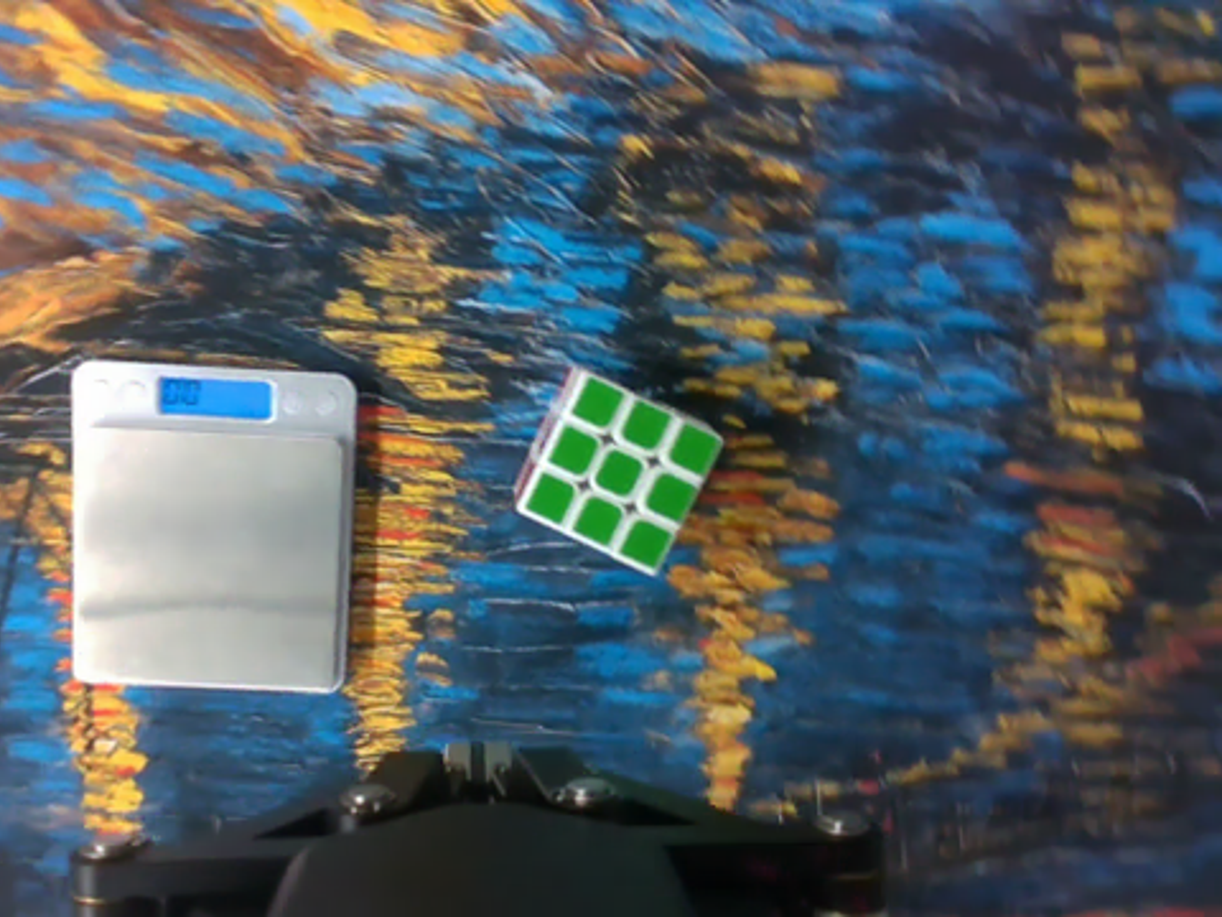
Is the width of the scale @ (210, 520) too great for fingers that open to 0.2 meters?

No.

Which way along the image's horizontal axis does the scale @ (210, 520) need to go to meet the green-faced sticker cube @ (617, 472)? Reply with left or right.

Right.

